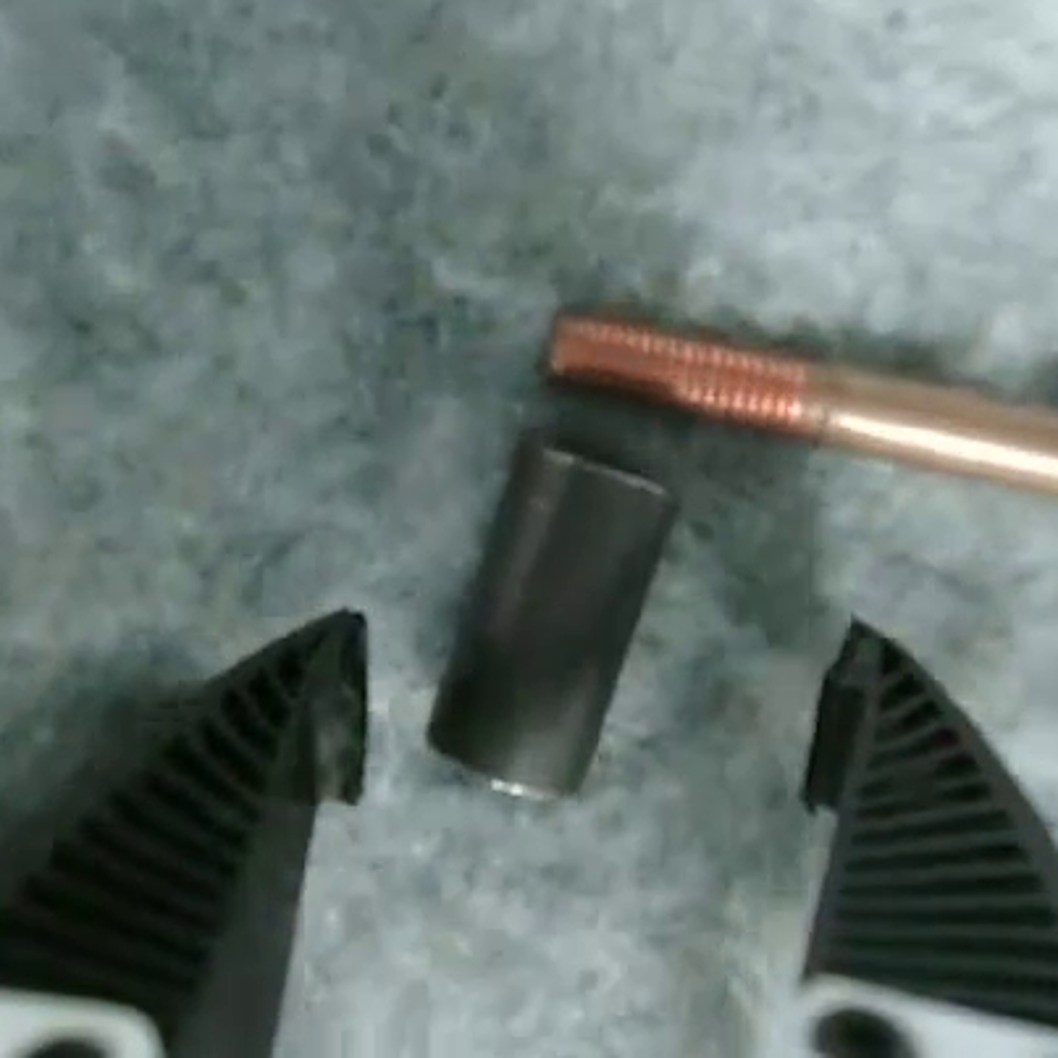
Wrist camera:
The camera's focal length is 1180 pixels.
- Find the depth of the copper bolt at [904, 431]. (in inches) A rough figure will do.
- 5 in.
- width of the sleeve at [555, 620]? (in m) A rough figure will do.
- 0.02 m.
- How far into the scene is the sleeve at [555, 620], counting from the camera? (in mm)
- 123 mm.
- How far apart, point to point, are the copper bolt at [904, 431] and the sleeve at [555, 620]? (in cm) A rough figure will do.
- 4 cm.
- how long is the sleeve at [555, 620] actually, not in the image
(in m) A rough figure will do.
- 0.03 m.
